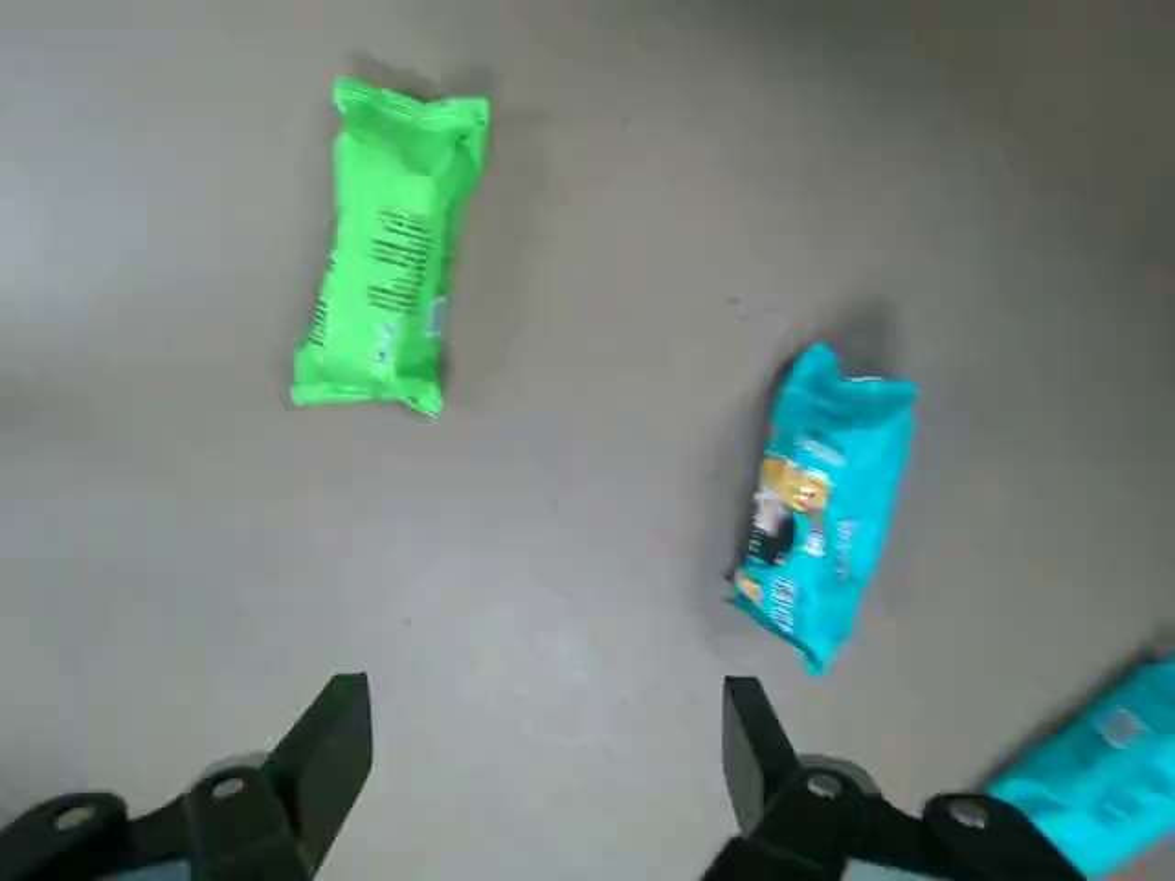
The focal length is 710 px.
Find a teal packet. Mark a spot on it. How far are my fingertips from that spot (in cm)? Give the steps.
Where the fingertips would meet: at (551, 692), depth ≈ 15.6 cm
Teal packet: at (841, 430), depth ≈ 25.8 cm
Ahead = object depth - fingertip depth = 25.8 - 15.6 = 10.2 cm
Right of the fingertips ≈ 10.0 cm
Down from the fingertips ≈ -5.9 cm
Total distance = √(ahead² + right² + down²) = √(10.2² + 10.0² + (-5.9)²) = 15.5 cm
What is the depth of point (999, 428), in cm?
29.9
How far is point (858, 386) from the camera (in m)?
0.265
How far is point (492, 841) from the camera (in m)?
0.371
